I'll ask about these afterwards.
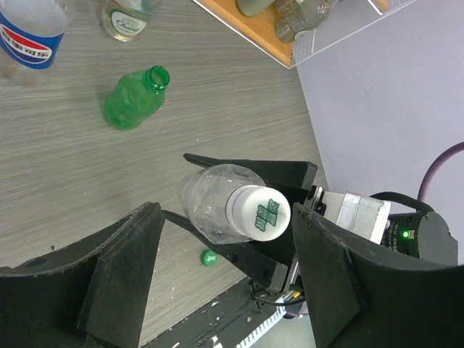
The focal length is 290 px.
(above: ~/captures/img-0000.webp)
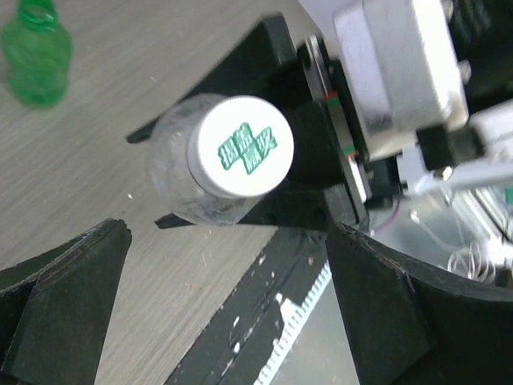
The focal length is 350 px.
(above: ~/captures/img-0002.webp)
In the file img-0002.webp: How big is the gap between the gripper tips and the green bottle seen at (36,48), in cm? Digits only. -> 27.3
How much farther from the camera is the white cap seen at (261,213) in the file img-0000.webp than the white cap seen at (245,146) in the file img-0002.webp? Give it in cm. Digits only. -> 4.9
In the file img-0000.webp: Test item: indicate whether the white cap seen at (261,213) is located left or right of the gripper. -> right
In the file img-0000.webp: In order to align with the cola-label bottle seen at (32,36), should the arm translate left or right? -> left
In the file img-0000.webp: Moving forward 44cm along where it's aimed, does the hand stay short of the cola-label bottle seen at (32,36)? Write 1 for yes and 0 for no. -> 0
